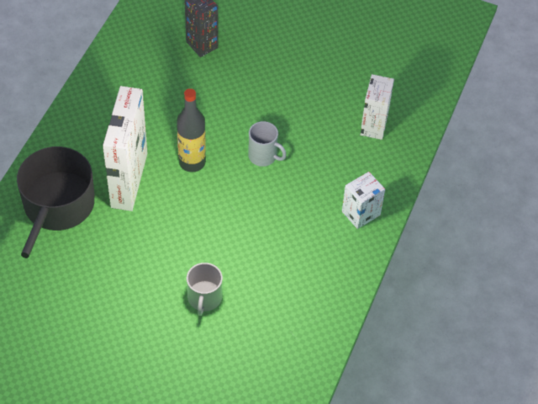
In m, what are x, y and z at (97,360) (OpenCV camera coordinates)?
(-0.434, 0.400, 3.250)

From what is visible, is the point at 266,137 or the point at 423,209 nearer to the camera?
the point at 266,137

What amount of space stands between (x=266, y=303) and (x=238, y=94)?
701 millimetres

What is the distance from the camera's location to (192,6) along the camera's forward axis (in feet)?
12.11

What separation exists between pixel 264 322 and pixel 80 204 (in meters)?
0.58

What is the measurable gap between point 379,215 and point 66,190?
2.820 ft

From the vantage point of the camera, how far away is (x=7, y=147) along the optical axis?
4.46 m

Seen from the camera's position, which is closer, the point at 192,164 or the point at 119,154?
the point at 119,154

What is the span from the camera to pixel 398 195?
11.694 feet

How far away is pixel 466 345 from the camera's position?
4073 mm

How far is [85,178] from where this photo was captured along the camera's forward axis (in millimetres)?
3545

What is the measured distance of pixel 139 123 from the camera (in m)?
3.42

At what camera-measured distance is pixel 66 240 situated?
11.319ft

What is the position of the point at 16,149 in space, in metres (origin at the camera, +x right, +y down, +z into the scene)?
(-0.873, -0.182, 4.453)

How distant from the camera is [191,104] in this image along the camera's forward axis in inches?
133.03

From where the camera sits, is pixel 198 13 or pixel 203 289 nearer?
pixel 203 289

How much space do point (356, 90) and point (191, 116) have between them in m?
0.60
